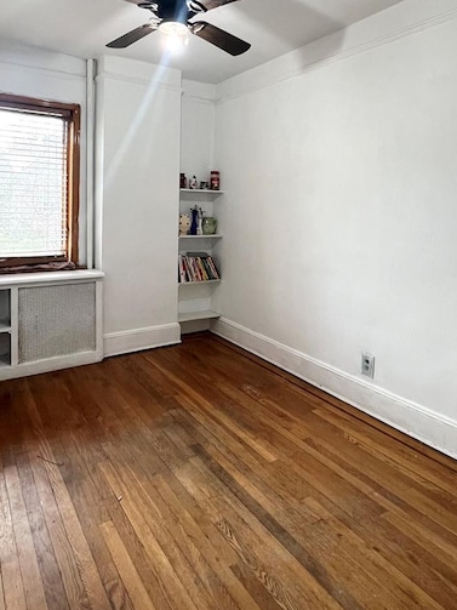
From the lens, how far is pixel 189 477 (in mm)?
2317

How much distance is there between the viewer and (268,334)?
151 inches

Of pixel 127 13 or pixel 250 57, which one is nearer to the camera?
pixel 127 13

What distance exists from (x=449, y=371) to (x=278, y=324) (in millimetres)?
1449

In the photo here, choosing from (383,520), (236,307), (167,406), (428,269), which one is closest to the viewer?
(383,520)

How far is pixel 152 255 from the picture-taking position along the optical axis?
3.87 metres

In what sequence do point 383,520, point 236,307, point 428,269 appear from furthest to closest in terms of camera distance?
point 236,307 → point 428,269 → point 383,520

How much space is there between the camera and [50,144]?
11.2 ft

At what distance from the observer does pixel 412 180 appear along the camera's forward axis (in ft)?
8.13

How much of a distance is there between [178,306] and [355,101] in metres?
2.62

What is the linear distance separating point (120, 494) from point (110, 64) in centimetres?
317

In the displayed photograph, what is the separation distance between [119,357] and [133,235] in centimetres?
108

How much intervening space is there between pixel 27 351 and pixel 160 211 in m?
1.61

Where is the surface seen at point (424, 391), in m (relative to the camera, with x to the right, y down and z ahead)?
(1.15, 0.46, 2.67)

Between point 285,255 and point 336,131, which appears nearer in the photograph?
point 336,131

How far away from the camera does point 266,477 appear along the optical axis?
2351mm

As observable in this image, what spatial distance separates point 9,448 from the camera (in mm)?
2491

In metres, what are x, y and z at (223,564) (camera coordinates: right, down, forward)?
(-0.03, 0.95, 1.82)

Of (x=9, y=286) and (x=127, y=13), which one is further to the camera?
(x=9, y=286)

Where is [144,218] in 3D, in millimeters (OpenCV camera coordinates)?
(-779, -816, 3745)

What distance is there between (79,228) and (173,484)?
2.38 metres

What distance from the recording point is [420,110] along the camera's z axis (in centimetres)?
235

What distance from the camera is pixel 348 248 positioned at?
2.98 m
